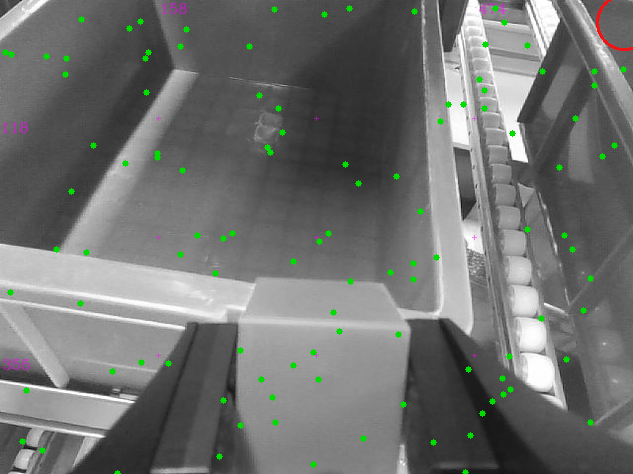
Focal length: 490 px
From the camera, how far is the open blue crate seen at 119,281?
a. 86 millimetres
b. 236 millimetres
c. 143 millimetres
b
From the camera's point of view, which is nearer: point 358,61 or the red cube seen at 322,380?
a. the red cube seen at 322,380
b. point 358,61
a
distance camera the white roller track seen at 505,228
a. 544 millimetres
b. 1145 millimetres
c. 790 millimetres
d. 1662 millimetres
a
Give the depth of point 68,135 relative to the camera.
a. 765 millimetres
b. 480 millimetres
b
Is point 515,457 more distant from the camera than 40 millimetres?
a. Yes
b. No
a
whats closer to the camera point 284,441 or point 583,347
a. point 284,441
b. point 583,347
a
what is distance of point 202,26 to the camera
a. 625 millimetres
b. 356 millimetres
a
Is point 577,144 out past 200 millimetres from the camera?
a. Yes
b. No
a
